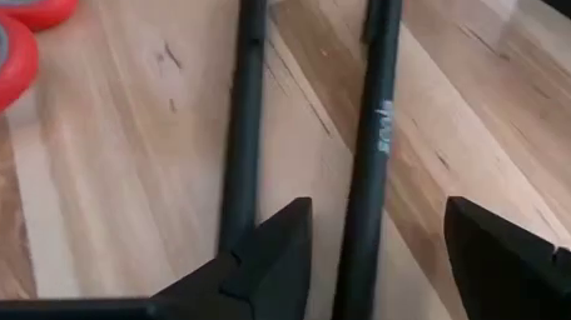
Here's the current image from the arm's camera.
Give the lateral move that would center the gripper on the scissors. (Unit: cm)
11.3 cm to the left
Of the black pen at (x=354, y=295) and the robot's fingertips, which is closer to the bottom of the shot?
the black pen at (x=354, y=295)
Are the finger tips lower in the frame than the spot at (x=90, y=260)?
no
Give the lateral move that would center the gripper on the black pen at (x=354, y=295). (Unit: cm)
0.9 cm to the left
